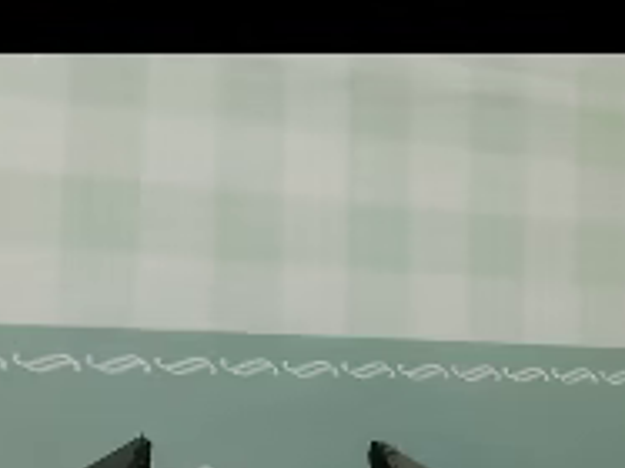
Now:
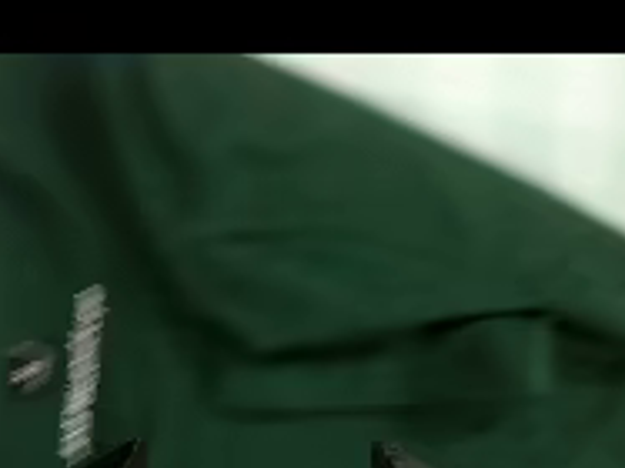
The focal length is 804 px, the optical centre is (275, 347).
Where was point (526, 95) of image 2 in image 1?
out of view
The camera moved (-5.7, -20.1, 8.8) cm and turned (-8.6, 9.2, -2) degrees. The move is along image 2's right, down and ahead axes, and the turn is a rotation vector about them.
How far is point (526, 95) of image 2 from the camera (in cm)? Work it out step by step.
In image 1: out of view, so can't triangulate
Estimated depth ~ 36.5 cm
